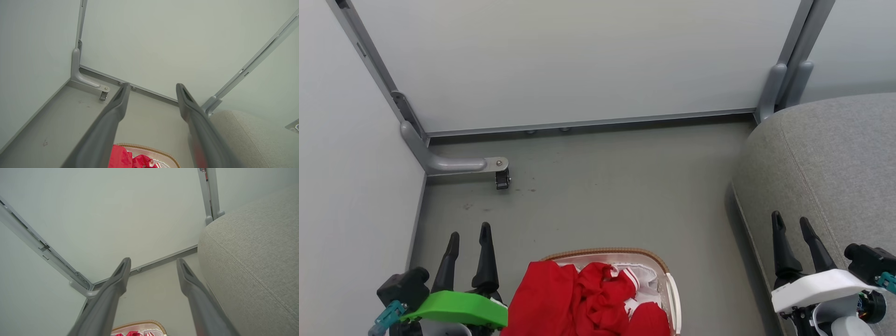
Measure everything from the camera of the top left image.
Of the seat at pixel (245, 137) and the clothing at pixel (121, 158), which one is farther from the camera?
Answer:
seat
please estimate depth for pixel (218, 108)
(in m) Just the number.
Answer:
0.923
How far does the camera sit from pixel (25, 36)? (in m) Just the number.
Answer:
0.247
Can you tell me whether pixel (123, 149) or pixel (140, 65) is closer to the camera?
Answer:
pixel (123, 149)
